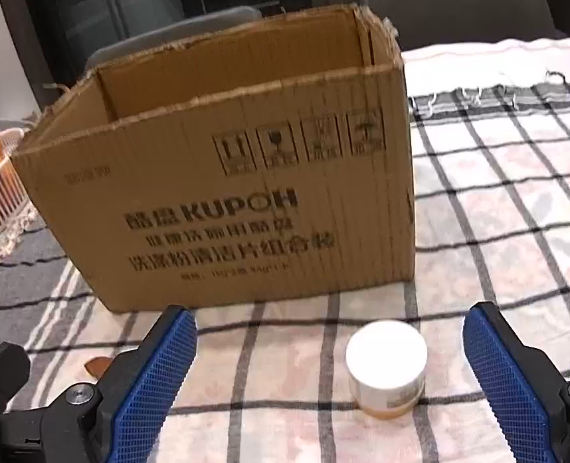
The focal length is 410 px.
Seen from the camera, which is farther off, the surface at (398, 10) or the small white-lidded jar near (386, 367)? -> The surface at (398, 10).
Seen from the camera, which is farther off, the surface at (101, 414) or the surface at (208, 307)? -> The surface at (208, 307).
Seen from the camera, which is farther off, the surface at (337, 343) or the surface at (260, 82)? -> The surface at (260, 82).
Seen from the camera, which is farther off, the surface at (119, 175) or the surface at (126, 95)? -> The surface at (126, 95).
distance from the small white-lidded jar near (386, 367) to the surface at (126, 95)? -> Estimated: 295 mm.
